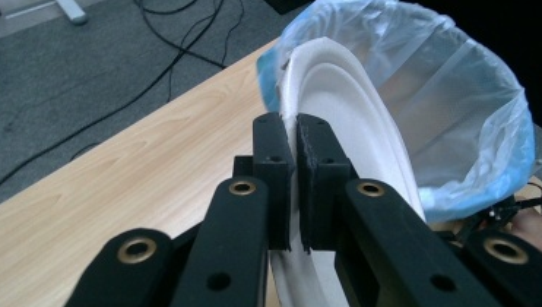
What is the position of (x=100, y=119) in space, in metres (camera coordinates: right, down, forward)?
(-0.672, -0.135, 1.230)

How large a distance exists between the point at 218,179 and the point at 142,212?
12.3 centimetres

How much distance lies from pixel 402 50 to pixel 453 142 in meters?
0.125

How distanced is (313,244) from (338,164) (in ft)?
0.081

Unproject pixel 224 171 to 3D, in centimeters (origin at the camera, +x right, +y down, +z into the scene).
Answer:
(-7.7, 3.0, 51.9)

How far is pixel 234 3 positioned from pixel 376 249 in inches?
70.37

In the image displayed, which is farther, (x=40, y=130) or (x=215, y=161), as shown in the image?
(x=40, y=130)

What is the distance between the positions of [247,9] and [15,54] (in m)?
1.070

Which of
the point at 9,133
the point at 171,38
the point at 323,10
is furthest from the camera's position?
the point at 171,38

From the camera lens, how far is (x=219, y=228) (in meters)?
0.064

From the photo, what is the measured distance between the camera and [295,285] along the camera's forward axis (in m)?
0.096

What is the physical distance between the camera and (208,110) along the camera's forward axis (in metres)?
0.569

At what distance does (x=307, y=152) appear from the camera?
0.304 ft

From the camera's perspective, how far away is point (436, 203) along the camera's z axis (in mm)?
249

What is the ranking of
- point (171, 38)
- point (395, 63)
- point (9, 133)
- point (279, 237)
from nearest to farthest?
point (279, 237), point (395, 63), point (9, 133), point (171, 38)

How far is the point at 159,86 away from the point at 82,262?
103.6 cm

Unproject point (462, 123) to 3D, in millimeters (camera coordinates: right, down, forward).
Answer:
(220, -35, 364)

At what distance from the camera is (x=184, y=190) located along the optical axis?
0.495 metres

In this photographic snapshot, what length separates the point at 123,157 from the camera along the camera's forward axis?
0.505m

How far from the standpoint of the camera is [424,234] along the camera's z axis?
0.062 metres

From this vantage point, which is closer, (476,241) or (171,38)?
(476,241)

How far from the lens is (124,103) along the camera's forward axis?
4.206 feet

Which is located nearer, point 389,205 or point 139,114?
point 389,205
